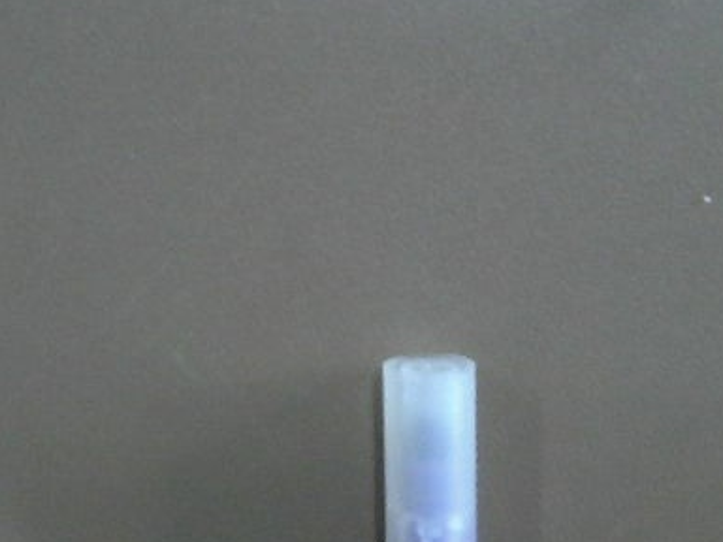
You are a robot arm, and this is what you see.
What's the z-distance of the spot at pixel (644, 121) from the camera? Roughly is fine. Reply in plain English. The z-distance from the camera to the spot at pixel (644, 121) is 15cm.
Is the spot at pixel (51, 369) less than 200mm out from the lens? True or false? true
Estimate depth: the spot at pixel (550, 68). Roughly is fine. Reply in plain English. The z-distance from the camera to the spot at pixel (550, 68) is 15cm.
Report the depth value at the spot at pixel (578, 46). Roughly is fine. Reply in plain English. Looking through the camera, the spot at pixel (578, 46) is about 15cm away.
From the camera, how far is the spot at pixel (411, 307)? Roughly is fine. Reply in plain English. The camera is separated from the spot at pixel (411, 307) by 15cm.
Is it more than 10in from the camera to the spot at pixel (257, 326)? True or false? false
